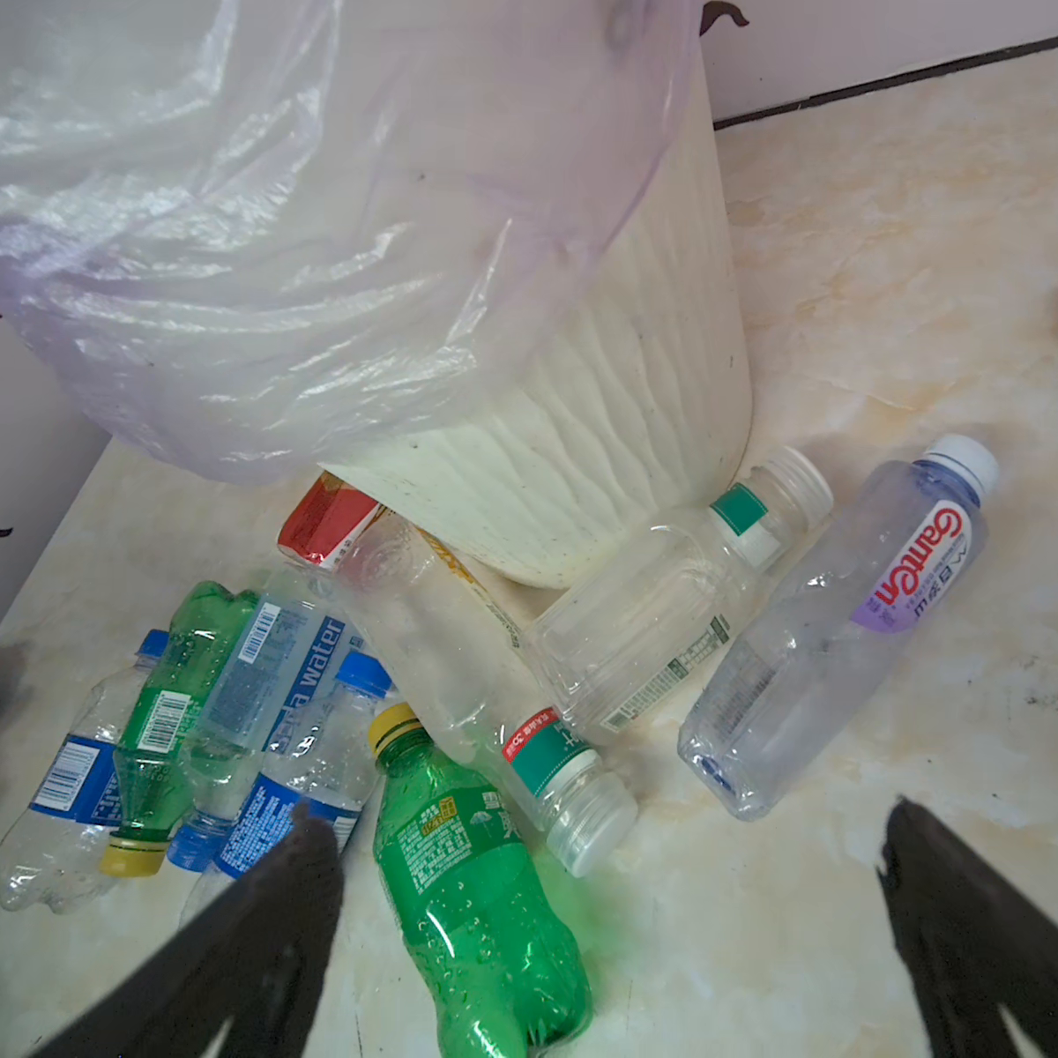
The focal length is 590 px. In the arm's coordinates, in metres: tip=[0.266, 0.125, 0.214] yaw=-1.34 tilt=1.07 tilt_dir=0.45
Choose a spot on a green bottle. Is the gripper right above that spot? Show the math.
Green bottle: at (490, 945)
Spot straight below the gripper: (790, 889)
Gap right in the picture ≈ -0.115 m
Gap up in the picture ≈ -0.020 m
Picture right, in the arm's axes = (cos(yaw), sin(yaw)) = (cos(-1.34), sin(-1.34)) = (0.229, -0.973)
Picture up, in the arm's axes = (-sin(yaw), cos(yaw)) = (0.973, 0.229)
Move = gap right × picture right + gap up × picture up = -0.115 × (0.229, -0.973) + (-0.020) × (0.973, 0.229) = (-0.046, 0.107) m
Target = tip + move = (0.266, 0.125) + (-0.046, 0.107) = (0.220, 0.232) m
Length of the move = √((-0.046)² + 0.107²) = 0.116 m
Lined up (within 0.02 m)? 0.116 ≥ 0.02, so no
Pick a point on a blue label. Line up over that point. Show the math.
Blue label: at (79, 787)
Spot straight below the gripper: (790, 889)
Gap right in the picture ≈ -0.414 m
Gap up in the picture ≈ 0.047 m
Picture right, in the arm's axes = (cos(yaw), sin(yaw)) = (cos(-1.34), sin(-1.34)) = (0.229, -0.973)
Picture up, in the arm's axes = (-sin(yaw), cos(yaw)) = (0.973, 0.229)
Move = gap right × picture right + gap up × picture up = -0.414 × (0.229, -0.973) + 0.047 × (0.973, 0.229) = (-0.049, 0.414) m
Target = tip + move = (0.266, 0.125) + (-0.049, 0.414) = (0.217, 0.539) m
Length of the move = √((-0.049)² + 0.414²) = 0.417 m
Lined up before moving (within 0.02 m)? 0.417 ≥ 0.02, so no
